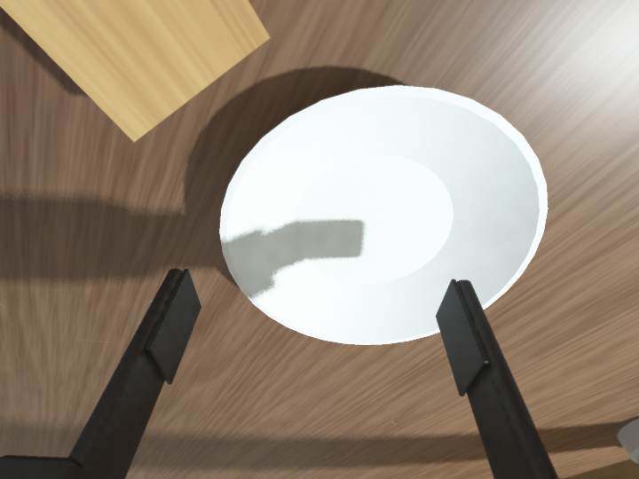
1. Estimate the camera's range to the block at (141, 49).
0.079 m
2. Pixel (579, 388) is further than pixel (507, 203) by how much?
0.124 m
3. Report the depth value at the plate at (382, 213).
0.154 m
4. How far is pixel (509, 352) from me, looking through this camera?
0.229 m
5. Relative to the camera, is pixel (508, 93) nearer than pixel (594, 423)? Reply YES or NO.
YES
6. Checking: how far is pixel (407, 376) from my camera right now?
0.252 m
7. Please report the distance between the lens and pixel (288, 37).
0.114 m
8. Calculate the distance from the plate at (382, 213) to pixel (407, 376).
0.162 m
